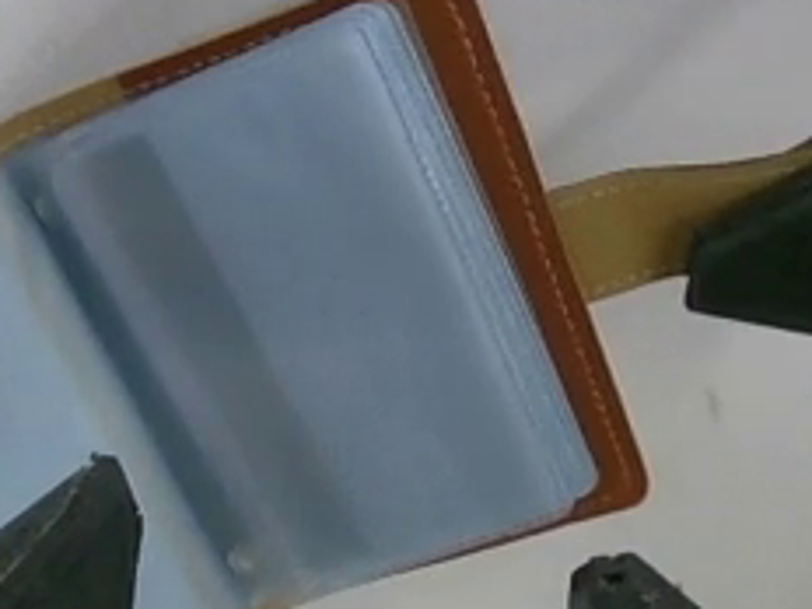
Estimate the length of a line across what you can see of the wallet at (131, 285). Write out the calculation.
Physical size ≈ 9.4 cm
Endpoints: (47, 106), (282, 606)
Size in pixels = √((282 - 47)² + (606 - 106)²) = 552 px
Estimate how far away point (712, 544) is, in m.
0.35
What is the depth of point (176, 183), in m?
0.21
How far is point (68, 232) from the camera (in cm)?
21.6
